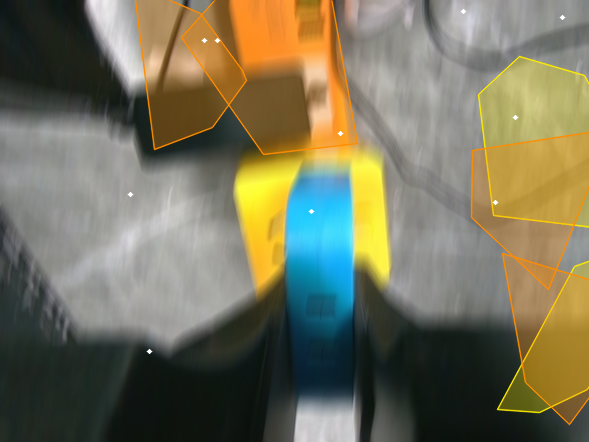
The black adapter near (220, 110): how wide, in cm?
About 2.9cm.
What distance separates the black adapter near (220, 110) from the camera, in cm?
About 15.7cm.
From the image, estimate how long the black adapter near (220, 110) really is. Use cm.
About 7.0cm.
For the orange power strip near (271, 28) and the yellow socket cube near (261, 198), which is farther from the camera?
The orange power strip.
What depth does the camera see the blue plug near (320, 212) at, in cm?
About 9.6cm.
